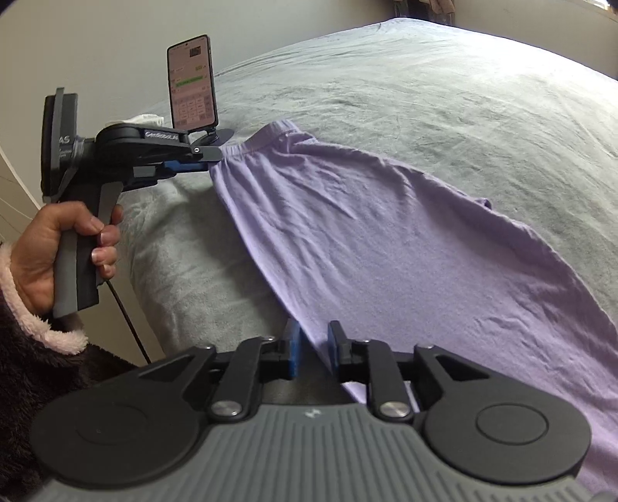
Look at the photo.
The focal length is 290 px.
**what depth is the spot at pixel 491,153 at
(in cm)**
~27.8 cm

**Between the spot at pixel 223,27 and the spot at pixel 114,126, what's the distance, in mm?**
~1701 mm

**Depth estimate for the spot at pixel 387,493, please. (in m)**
~0.033 m

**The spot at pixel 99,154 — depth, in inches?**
~6.6 in

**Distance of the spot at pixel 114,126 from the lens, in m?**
~0.165 m

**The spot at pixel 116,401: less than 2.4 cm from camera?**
nope

